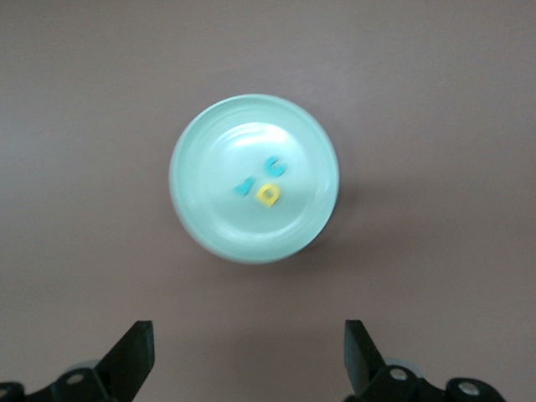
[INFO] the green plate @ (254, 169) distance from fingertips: 24.6cm
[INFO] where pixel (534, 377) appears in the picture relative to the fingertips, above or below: below
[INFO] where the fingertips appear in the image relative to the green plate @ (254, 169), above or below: below
